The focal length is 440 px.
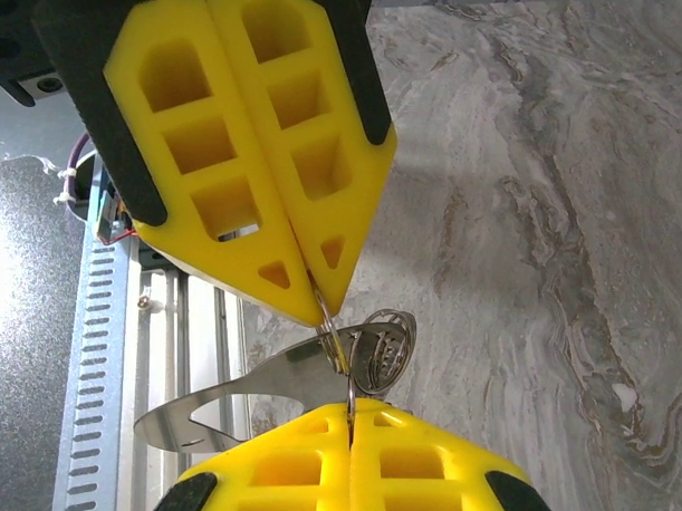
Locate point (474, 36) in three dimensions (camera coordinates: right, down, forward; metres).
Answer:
(0.172, -0.281, 0.556)

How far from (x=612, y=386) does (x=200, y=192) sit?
1.236ft

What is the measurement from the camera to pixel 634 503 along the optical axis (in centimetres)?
30.1

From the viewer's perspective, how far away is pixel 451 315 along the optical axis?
365 mm

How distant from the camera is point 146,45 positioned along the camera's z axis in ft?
0.236

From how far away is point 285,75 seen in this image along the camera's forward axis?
0.078 m

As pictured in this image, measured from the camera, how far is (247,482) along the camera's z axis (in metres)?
0.063

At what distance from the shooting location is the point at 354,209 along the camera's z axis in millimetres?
85

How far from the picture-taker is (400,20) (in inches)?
22.14

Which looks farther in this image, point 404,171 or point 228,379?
point 404,171

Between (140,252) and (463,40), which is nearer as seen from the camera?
(140,252)

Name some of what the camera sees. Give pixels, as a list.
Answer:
- pale key (384,347)

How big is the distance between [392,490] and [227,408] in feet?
0.933

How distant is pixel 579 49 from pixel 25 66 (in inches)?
25.01

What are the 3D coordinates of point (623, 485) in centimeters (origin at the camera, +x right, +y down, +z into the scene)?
(20.3, 16.6, 30.6)

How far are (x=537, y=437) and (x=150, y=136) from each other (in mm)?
342

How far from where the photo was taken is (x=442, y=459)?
0.069 m

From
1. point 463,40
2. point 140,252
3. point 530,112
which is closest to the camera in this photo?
point 140,252
